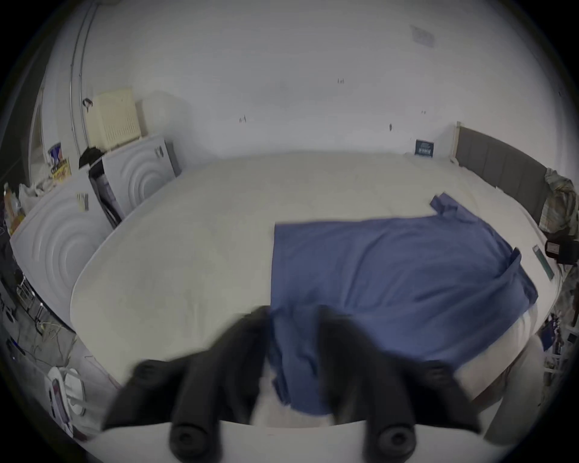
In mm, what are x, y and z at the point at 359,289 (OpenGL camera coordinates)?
(106, -88, -240)

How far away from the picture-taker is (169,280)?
286 mm

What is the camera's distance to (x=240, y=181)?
63.0 centimetres

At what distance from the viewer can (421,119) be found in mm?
800

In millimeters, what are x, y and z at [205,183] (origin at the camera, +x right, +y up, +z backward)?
(-367, 212, -676)

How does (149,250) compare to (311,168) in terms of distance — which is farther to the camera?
(311,168)

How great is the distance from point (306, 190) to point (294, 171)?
191 mm

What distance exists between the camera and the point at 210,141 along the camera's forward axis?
1.060 metres

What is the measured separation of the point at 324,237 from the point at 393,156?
86.8 cm

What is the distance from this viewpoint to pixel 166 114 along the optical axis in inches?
35.58

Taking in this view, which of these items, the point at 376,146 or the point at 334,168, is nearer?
the point at 334,168

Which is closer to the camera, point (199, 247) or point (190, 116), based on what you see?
point (199, 247)

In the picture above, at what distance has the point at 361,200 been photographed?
0.445m

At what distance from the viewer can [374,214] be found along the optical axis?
15.37 inches

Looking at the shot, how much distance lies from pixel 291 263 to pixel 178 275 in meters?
0.231

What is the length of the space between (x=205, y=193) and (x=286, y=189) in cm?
31.6

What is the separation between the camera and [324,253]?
0.307 m

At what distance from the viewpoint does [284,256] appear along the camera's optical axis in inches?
12.37

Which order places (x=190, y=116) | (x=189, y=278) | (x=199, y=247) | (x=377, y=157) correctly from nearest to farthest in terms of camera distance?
1. (x=189, y=278)
2. (x=199, y=247)
3. (x=377, y=157)
4. (x=190, y=116)

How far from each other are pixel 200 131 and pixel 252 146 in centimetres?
42.5

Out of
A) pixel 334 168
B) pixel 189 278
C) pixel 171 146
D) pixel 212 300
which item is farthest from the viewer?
pixel 171 146

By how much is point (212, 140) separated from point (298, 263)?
47.05 inches

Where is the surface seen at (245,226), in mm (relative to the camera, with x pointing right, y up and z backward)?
(-107, 14, -401)
